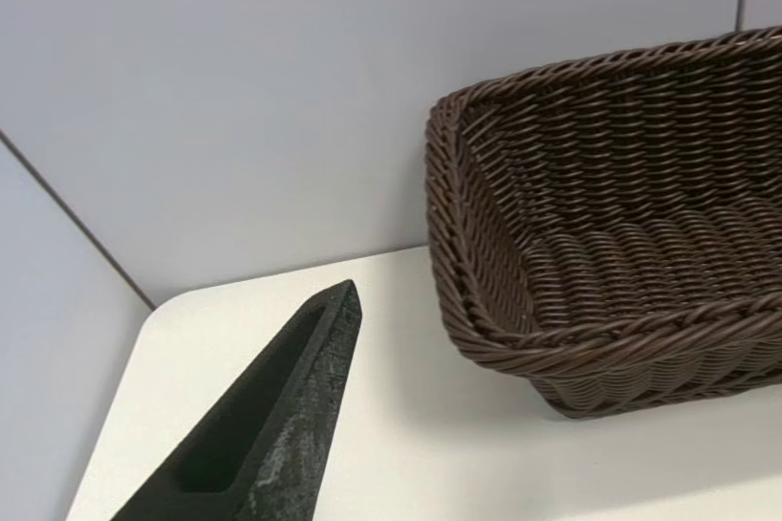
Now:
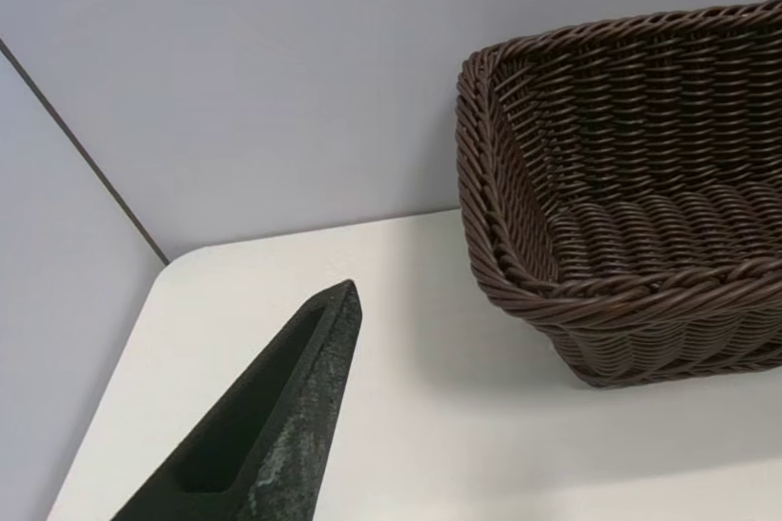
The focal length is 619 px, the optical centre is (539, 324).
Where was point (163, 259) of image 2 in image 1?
[150, 305]
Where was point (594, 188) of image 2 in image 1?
[566, 219]
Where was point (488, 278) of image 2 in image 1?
[458, 331]
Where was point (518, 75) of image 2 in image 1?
[485, 117]
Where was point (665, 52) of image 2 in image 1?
[627, 88]
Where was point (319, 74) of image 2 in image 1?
[292, 123]
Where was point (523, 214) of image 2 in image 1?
[495, 254]
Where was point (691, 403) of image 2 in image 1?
[665, 431]
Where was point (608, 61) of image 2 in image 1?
[572, 100]
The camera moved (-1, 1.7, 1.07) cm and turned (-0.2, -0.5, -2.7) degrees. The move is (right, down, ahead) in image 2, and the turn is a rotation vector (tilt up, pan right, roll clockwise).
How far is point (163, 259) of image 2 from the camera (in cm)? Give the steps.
In image 1: (150, 305)
Lens distortion: small
With the camera's turn undone = (150, 305) rotated by (0.2, 0.5, 2.7) degrees = (159, 285)
Shift in y = 285 - 259 = 26 px
Pixels from centre = 285 - 324 = -39 px
Depth = (focal length × move down - pixels from centre × move ahead) / shift = (619 × 1.7 - (-39) × 1.07) / 26 = (1052.3 - (-41.73)) / 26 = 1094.03 / 26 = 42.1 cm
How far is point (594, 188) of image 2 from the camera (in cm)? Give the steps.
In image 1: (566, 219)
Lens distortion: small
With the camera's turn undone = (566, 219) rotated by (0.2, 0.5, 2.7) degrees = (576, 218)
Shift in y = 218 - 188 = 30 px
Pixels from centre = 218 - 324 = -106 px
Depth = (focal length × move down - pixels from centre × move ahead) / shift = (619 × 1.7 - (-106) × 1.07) / 30 = (1052.3 - (-113.42)) / 30 = 1165.72 / 30 = 38.9 cm
